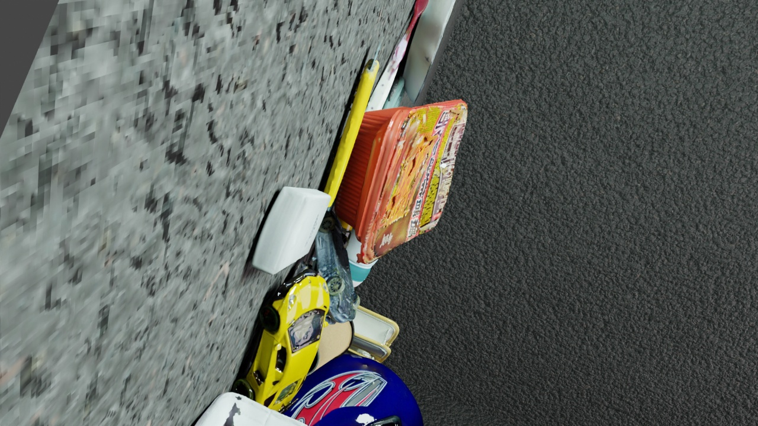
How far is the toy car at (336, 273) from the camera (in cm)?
55.7
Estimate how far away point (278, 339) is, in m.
0.471
